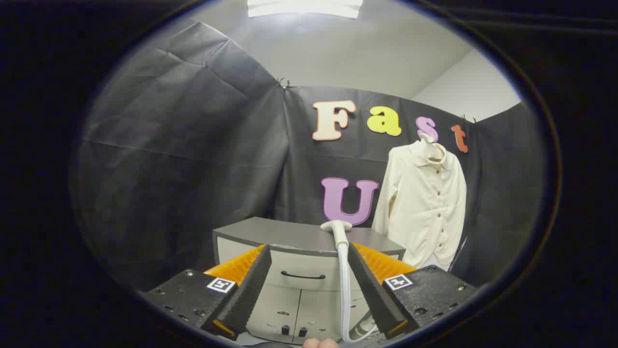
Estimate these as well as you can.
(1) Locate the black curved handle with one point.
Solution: column 302, row 276
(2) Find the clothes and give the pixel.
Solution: column 425, row 207
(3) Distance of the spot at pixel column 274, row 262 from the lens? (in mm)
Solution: 319
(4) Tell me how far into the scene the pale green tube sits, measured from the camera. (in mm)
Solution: no pale green tube visible
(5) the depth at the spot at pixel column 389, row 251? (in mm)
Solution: 317
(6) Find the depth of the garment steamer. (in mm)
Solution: 404
